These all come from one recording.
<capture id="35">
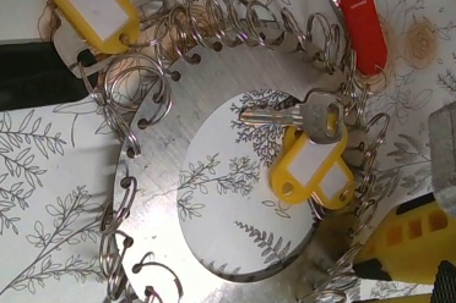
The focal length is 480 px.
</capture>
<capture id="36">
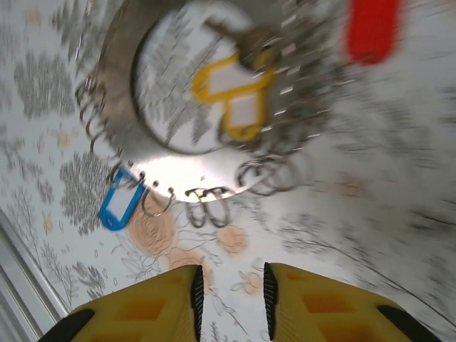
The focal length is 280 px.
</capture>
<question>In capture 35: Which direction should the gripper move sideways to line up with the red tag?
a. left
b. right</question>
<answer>b</answer>
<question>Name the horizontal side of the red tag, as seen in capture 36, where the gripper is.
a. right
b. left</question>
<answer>b</answer>
